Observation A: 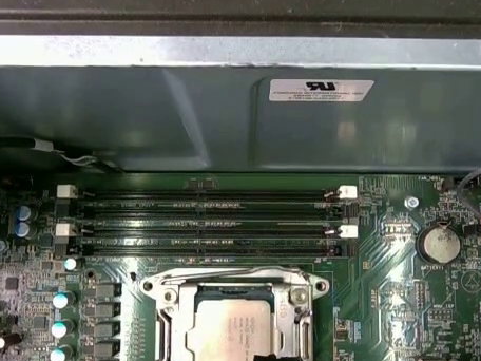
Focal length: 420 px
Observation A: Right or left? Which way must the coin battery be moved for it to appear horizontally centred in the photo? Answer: Left.
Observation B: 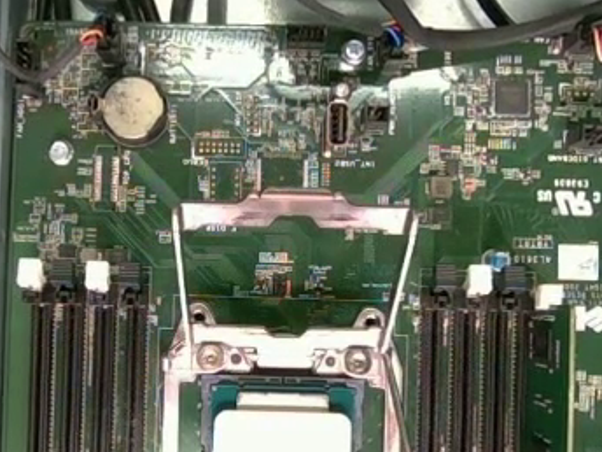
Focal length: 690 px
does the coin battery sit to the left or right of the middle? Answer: Left.
